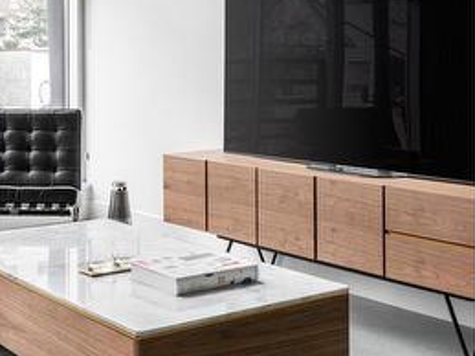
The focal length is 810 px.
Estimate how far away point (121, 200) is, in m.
4.457
